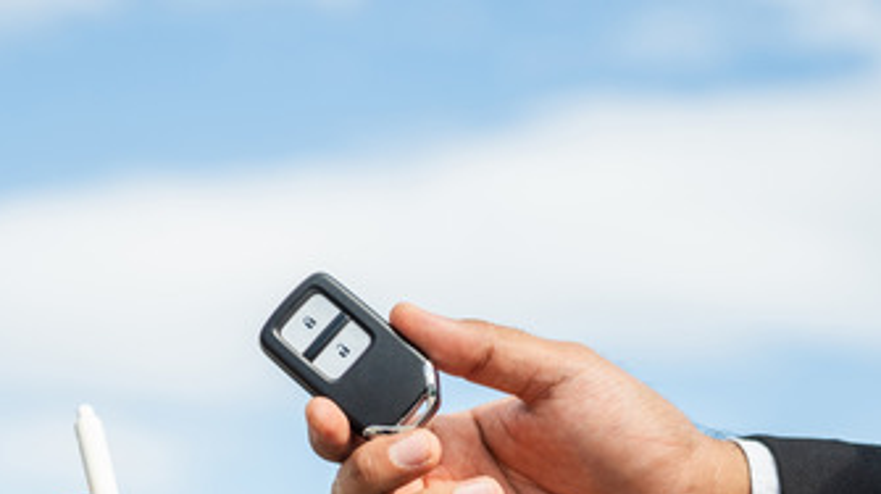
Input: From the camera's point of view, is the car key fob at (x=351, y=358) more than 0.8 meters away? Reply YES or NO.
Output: YES
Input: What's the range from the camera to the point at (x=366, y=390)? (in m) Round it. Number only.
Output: 1.4
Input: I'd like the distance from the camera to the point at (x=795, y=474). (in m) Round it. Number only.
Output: 1.5
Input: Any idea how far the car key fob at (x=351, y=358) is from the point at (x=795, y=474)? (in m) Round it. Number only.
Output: 0.2
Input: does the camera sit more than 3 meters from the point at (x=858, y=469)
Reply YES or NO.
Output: NO
